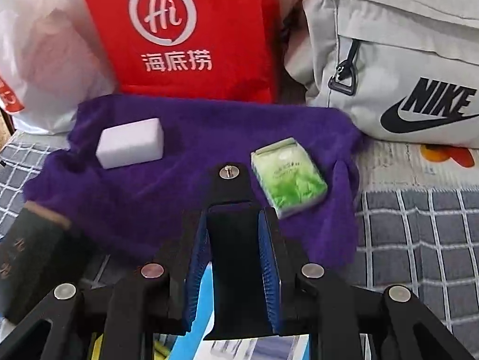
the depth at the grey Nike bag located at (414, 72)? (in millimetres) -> 253
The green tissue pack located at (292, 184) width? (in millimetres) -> 58
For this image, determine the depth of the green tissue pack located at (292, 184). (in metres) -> 0.268
